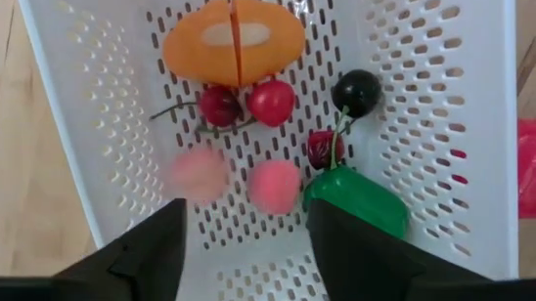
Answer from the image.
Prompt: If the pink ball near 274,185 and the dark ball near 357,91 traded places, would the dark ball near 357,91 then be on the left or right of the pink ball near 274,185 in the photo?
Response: left

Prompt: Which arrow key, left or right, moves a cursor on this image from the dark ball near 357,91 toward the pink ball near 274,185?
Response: left

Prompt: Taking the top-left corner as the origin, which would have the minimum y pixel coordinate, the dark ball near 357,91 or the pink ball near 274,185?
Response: the dark ball

